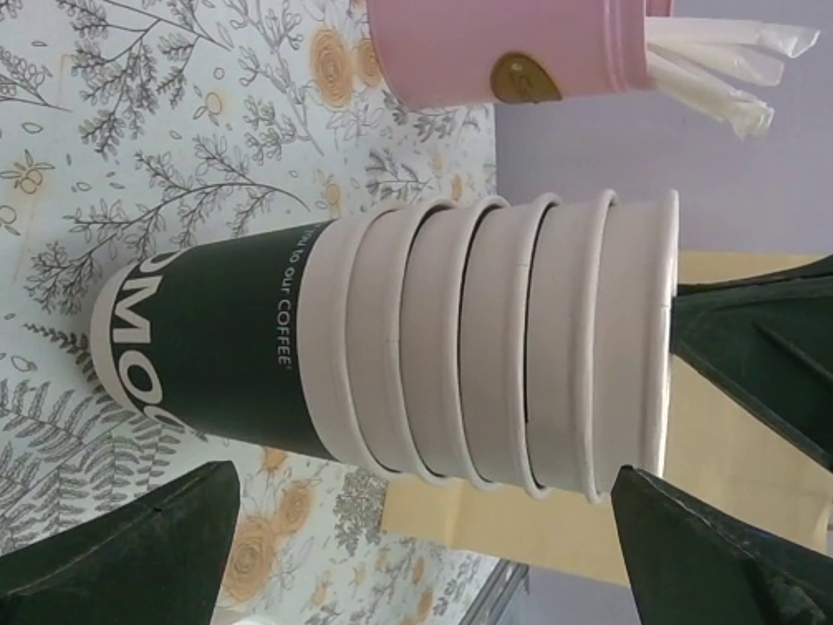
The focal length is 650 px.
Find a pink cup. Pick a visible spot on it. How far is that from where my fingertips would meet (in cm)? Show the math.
Where the fingertips would meet: at (426, 482), depth ≈ 14.9 cm
Pink cup: at (447, 53), depth ≈ 37.0 cm
Forward = object depth - fingertip depth = 37.0 - 14.9 = 22.1 cm
Right of the fingertips ≈ 1.0 cm
Down from the fingertips ≈ -21.8 cm
Total distance = sqrt(forward^2 + right^2 + down^2) = sqrt(22.1^2 + 1.0^2 + (-21.8)^2) = 31.1 cm
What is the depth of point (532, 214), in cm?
16.8
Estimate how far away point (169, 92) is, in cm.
25.8
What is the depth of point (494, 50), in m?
0.358
